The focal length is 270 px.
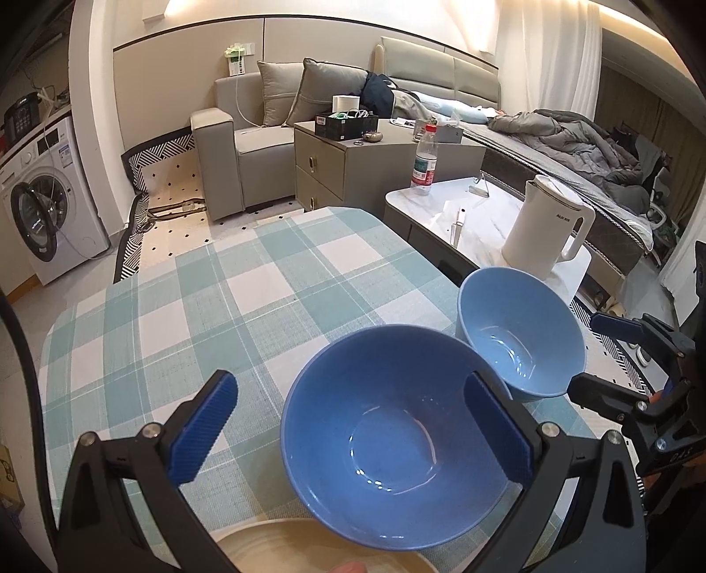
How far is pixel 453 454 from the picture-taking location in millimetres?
192

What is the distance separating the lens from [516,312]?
0.292 metres

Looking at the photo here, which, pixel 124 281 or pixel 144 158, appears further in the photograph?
pixel 144 158

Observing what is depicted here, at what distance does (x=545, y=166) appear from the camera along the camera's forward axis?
1.071 meters

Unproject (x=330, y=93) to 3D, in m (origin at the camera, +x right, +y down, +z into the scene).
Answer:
(-0.115, -1.100, 1.196)

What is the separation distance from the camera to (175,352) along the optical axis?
272 mm

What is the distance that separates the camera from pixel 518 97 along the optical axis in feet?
6.808

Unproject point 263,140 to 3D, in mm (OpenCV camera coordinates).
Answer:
(-440, -765, 1156)

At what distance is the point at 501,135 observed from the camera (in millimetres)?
1558

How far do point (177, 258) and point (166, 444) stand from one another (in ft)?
1.378

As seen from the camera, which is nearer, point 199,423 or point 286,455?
point 199,423

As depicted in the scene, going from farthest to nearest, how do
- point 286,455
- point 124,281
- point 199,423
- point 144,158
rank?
point 144,158, point 124,281, point 286,455, point 199,423

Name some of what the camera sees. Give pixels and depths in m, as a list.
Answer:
- checked tablecloth [264, 287]: 0.357 m

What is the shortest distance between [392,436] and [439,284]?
0.771ft

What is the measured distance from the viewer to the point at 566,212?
0.412 meters

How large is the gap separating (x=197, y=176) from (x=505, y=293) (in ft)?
6.562

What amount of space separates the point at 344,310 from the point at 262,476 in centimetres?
21.6

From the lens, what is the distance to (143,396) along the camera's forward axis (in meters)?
0.225
